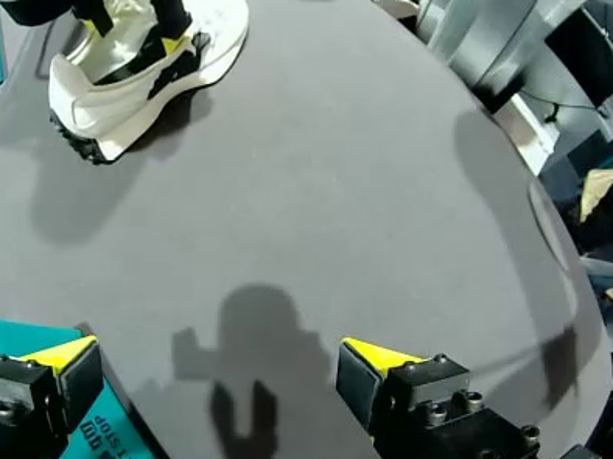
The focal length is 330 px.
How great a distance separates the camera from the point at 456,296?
0.34 meters

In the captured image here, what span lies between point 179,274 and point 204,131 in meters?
0.16

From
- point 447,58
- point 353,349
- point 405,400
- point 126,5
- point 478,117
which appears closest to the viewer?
point 405,400

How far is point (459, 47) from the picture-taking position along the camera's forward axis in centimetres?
66.7

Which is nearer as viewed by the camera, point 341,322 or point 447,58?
point 341,322

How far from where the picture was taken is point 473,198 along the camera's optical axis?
383 mm

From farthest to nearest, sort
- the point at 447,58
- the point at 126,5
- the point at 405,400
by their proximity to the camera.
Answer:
the point at 447,58 > the point at 126,5 > the point at 405,400

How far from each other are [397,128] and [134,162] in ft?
1.02

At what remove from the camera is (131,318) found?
0.845 ft

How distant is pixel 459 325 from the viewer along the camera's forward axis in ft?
1.07

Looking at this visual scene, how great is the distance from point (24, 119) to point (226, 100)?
0.889 feet

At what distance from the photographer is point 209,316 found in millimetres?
275

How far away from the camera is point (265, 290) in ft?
0.96

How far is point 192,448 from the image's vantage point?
0.23 m

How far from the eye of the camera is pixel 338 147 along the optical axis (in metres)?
0.36

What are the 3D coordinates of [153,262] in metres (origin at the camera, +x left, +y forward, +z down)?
(0.139, 0.278, 0.031)

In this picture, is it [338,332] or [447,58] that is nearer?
[338,332]

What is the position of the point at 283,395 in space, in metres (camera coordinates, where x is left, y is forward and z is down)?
(0.014, 0.268, 0.148)

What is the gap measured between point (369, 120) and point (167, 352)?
1.104 feet

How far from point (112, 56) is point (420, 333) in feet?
1.43

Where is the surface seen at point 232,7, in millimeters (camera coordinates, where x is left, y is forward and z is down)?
(85, 368, -305)

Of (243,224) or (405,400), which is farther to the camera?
(243,224)

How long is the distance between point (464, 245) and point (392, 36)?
33.9 cm
